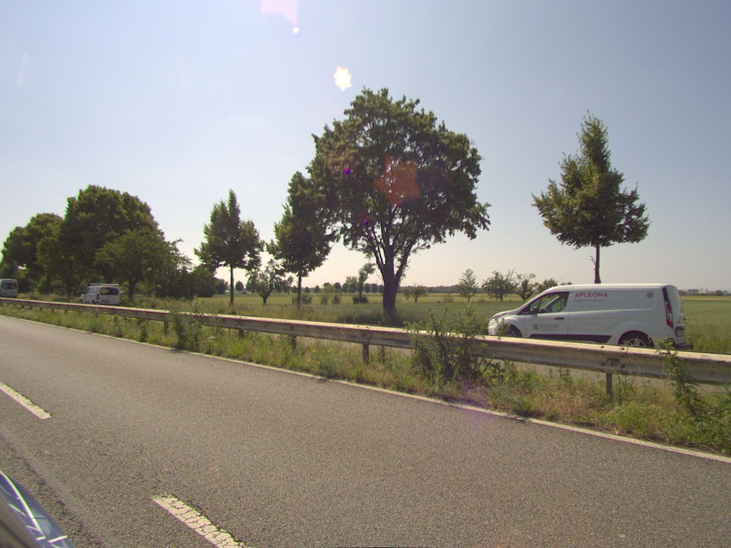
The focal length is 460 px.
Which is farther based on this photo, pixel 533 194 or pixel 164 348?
pixel 533 194

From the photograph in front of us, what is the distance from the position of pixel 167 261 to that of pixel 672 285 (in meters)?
46.5

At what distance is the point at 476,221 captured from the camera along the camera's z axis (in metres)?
28.4

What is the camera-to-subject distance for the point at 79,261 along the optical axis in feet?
191

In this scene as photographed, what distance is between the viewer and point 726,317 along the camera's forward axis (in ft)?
29.5

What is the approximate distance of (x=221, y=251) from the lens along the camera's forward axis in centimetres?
3857

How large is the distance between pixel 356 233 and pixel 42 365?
20.4m

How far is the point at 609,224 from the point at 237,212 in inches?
1217

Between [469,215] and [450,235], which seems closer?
[469,215]

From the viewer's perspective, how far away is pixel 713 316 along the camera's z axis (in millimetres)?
9142

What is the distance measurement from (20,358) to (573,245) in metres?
19.1

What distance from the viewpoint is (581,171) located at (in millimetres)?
20020

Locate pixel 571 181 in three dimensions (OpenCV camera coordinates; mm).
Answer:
(9204, -4016, 20004)

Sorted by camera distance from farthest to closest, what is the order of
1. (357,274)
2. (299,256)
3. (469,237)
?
(357,274)
(299,256)
(469,237)

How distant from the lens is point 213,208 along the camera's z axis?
132 feet

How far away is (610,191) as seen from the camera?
61.4ft

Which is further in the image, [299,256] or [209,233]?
[209,233]

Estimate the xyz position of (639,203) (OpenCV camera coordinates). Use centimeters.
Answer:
(1135, -282, 1841)

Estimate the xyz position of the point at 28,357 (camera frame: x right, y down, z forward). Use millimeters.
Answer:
(-6959, 1690, 9701)

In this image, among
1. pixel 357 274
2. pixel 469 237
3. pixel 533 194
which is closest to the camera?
pixel 533 194

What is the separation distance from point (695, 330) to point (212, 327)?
10880mm

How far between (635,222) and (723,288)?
10.0 meters

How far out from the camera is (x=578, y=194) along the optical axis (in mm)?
18690
